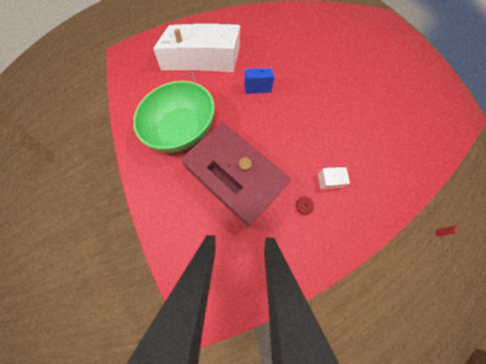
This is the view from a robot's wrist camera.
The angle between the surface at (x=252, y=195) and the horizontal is 0°.
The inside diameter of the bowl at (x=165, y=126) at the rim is 155 mm.
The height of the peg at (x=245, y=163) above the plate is 12 mm.
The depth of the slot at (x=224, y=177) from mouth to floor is 35 mm.
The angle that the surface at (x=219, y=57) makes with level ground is 90°.
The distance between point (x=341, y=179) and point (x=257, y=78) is 268 mm.
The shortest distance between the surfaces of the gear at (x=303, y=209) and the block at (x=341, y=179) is 32 mm.
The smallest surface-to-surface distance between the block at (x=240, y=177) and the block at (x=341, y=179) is 70 mm.
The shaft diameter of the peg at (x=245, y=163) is 20 mm.
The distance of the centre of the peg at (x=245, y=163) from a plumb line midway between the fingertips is 129 mm.
